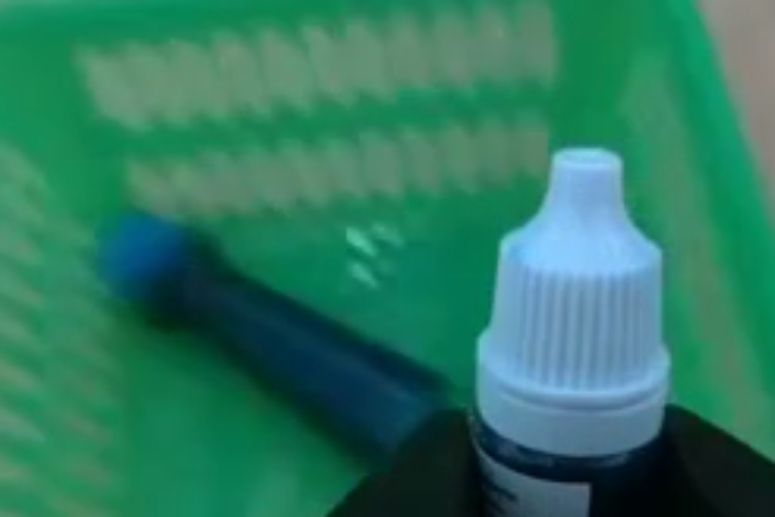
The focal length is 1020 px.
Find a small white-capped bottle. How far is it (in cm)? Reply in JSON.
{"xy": [568, 427], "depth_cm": 8.5}
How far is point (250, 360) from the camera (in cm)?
17.9
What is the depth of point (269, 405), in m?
0.18
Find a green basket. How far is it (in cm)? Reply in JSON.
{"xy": [7, 474], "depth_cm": 13.8}
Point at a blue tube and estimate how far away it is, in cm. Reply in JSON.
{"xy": [266, 335], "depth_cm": 17.3}
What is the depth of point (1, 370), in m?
0.14
